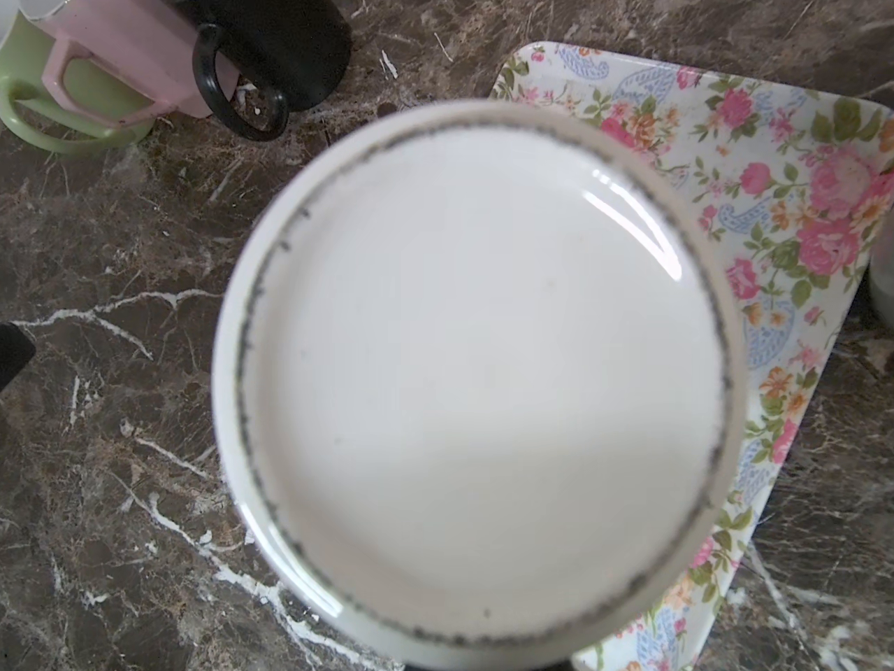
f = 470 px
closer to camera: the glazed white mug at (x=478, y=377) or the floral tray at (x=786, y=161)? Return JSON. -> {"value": "glazed white mug"}
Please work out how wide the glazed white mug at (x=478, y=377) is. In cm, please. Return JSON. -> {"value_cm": 7.3}
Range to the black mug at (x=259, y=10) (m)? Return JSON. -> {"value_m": 0.281}
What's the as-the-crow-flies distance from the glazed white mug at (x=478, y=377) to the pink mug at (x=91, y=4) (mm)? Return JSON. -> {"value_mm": 386}
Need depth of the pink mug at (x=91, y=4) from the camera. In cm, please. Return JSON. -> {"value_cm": 28.2}
